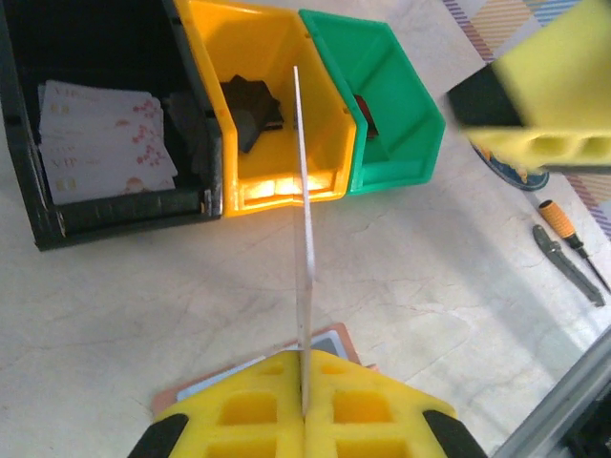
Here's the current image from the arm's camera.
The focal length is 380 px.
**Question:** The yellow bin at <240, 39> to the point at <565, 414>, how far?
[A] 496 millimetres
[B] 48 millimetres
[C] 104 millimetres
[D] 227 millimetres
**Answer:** [A]

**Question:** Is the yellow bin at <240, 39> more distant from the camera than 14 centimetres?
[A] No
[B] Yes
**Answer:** [B]

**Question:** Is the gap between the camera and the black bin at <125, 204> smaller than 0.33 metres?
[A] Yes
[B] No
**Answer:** [A]

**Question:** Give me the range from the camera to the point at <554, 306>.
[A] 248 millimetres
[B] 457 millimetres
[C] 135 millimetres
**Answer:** [B]

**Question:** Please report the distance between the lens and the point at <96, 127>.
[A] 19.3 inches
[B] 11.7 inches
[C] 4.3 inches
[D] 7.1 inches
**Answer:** [B]

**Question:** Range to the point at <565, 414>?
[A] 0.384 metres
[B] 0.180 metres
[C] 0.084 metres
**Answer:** [A]

